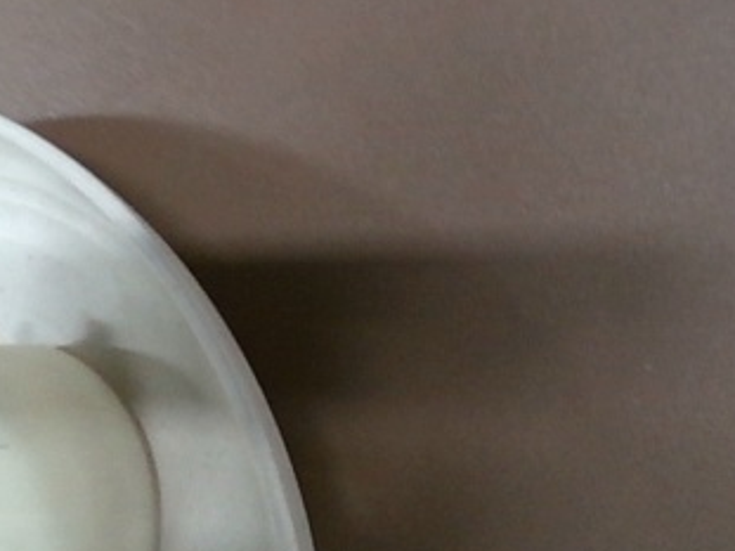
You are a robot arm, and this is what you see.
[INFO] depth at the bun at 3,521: 6.4 inches.
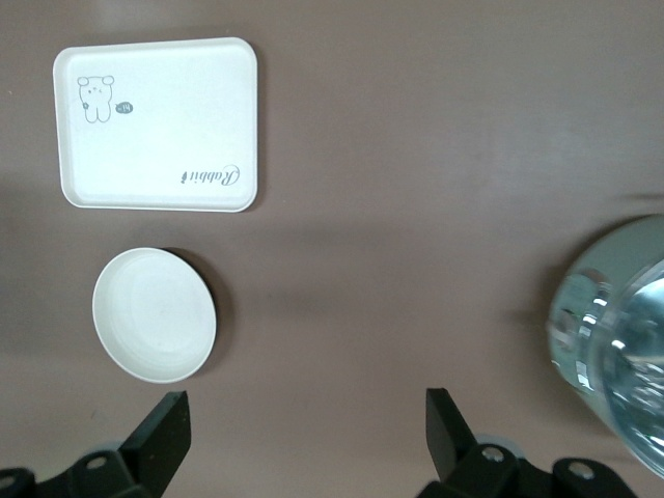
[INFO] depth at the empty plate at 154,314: 23.3 inches.
